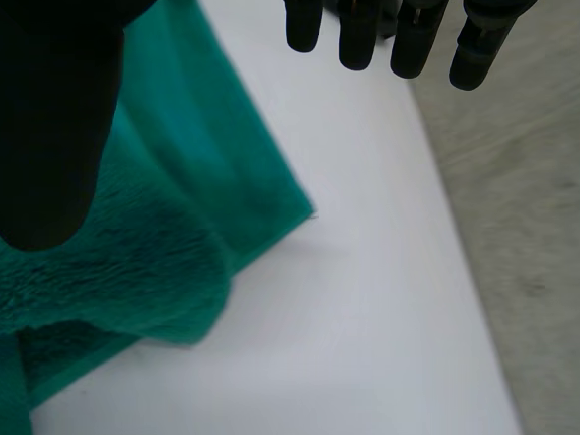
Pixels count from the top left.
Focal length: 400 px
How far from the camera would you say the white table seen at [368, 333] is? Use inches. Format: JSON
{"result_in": 13.1}
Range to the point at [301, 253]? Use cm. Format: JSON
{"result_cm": 30.8}
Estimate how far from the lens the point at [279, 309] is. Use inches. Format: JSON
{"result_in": 10.6}
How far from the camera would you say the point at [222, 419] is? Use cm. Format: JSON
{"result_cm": 21.3}
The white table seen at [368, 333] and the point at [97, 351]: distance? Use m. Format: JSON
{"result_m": 0.220}
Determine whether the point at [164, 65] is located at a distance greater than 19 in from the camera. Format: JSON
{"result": false}
